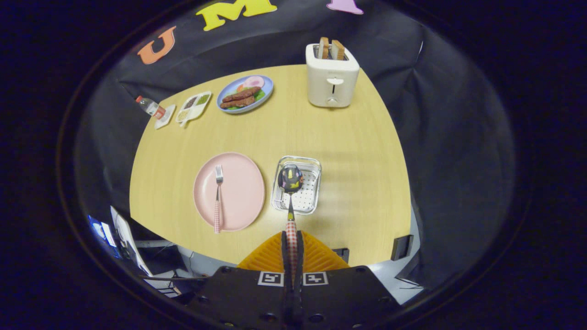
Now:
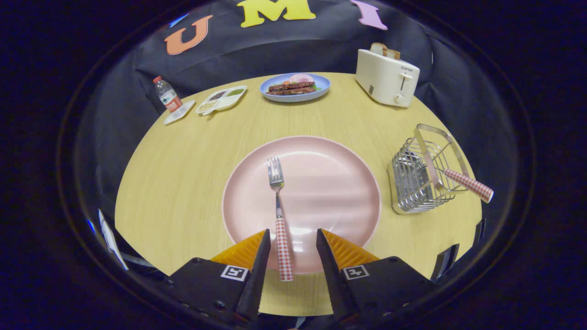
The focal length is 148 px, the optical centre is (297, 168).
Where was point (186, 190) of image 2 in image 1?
[178, 184]
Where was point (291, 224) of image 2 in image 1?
[224, 204]
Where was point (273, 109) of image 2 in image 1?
[225, 119]
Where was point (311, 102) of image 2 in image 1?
[253, 111]
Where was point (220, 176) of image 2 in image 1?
[194, 175]
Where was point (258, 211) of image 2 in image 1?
[210, 196]
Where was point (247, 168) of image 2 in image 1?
[205, 172]
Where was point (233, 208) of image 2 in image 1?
[199, 194]
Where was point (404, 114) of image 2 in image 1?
[337, 116]
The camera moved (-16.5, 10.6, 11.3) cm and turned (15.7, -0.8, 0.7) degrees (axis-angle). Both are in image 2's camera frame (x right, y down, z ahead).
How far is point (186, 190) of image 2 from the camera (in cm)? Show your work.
Same point in image 1: (178, 184)
Lens distortion: too large to triangulate
Depth ≈ 20.7 cm
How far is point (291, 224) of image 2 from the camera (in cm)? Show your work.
Same point in image 1: (224, 204)
Lens distortion: too large to triangulate
Depth ≈ 16.7 cm
